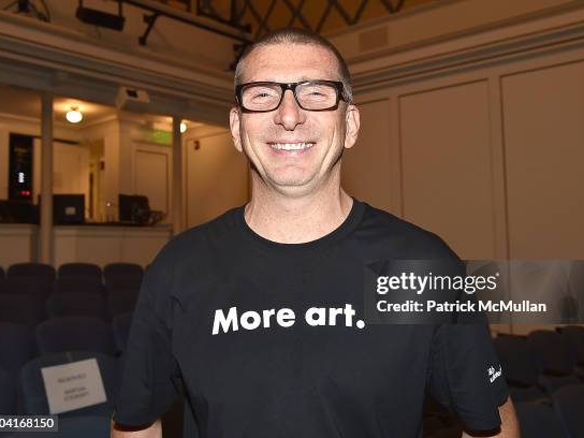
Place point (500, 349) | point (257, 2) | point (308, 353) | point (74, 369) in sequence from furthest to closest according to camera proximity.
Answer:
point (257, 2) > point (500, 349) > point (74, 369) > point (308, 353)

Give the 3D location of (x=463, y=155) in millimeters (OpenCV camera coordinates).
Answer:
(1872, -698, 5859)

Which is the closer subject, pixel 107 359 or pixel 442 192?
pixel 107 359

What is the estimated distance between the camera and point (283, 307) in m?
0.89

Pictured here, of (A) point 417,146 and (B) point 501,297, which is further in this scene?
(A) point 417,146

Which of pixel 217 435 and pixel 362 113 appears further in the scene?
pixel 362 113

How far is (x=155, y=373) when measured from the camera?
95 centimetres

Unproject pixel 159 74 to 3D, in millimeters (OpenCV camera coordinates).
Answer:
(-1532, -1669, 6281)

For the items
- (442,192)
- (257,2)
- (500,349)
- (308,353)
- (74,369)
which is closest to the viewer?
(308,353)

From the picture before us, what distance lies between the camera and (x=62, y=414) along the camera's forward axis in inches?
83.5

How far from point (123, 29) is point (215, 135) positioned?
2495 mm

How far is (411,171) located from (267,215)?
5571 mm

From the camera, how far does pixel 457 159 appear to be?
5.91 metres

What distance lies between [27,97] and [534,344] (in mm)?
6982

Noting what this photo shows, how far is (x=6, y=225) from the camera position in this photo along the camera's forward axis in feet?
19.1

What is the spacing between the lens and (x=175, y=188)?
24.2 ft

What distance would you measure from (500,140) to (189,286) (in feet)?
17.3

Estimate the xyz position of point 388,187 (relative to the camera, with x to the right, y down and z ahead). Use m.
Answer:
(1.17, -0.38, 6.52)

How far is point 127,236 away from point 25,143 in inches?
135

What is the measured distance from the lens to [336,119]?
93cm

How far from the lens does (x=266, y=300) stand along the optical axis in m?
0.89

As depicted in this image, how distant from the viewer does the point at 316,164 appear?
0.91 meters

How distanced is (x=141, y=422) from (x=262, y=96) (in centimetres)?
61
